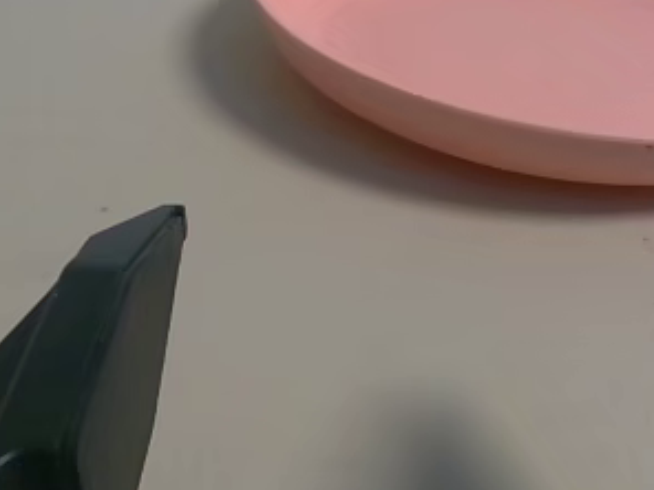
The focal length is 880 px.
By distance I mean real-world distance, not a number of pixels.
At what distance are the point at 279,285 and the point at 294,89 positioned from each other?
0.088 m

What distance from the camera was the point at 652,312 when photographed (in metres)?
0.187

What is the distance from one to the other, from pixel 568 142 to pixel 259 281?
0.076 metres

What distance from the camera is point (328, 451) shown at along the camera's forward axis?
158mm

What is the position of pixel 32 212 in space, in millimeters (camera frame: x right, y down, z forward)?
(-69, -8, 207)

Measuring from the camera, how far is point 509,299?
19.0cm

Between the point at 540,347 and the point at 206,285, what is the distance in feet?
0.236

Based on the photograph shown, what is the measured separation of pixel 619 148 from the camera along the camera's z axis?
0.193 meters

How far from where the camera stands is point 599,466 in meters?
0.155

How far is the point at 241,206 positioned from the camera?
21.4 centimetres

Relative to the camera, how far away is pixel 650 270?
198 millimetres

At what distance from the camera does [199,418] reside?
16.3 centimetres

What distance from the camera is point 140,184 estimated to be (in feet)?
0.717

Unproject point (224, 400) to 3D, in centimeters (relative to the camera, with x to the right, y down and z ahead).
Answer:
(-1.9, 2.9, 16.7)

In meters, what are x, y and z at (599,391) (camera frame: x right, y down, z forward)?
(0.053, 0.029, 0.169)

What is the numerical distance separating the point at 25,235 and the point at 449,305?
0.097 metres
